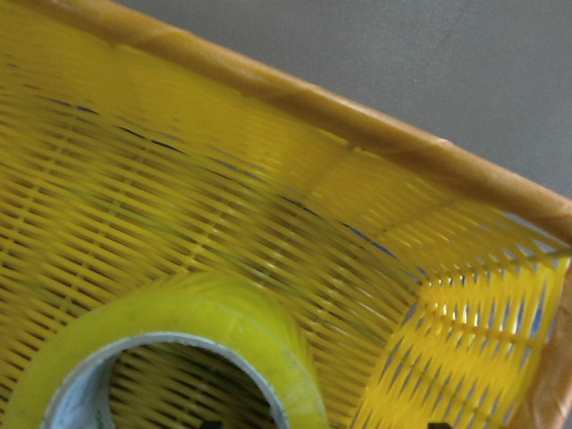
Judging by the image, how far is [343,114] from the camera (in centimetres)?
12.6

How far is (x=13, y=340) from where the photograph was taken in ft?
0.593

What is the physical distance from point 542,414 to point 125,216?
17.1 cm

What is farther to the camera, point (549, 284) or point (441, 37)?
point (441, 37)

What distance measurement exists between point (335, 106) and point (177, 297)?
0.259 feet

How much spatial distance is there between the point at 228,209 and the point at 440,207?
8.8 cm

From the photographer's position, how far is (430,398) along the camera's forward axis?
155mm

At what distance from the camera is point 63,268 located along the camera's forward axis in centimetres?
18.2

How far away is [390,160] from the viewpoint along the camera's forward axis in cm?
13.1

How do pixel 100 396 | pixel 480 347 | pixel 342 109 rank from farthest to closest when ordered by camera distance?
pixel 100 396 > pixel 480 347 > pixel 342 109

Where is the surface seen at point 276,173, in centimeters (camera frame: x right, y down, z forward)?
(-0.4, -1.6, 17.1)

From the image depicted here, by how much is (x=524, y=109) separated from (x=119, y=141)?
0.187m

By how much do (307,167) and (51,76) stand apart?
109mm

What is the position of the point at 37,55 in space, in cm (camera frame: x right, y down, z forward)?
(-9.4, -5.9, 15.6)

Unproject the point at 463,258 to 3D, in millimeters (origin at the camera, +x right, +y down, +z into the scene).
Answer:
(68, 17, 158)

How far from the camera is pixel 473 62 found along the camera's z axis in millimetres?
195

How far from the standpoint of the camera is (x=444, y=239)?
0.156 metres

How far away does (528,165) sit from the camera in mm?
192

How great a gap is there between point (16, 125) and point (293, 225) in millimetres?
132

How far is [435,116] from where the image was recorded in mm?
194

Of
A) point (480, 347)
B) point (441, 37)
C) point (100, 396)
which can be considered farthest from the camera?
point (441, 37)
